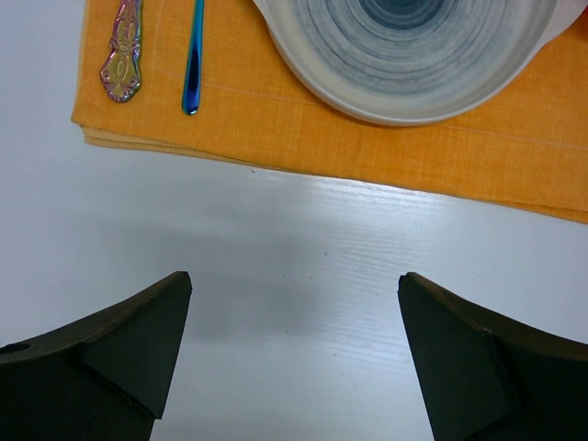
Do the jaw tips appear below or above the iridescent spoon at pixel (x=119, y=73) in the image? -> below
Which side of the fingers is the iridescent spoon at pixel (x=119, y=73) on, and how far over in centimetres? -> 11.6 left
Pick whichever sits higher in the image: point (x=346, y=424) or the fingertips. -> the fingertips
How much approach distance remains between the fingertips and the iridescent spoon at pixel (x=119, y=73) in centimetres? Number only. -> 15.2
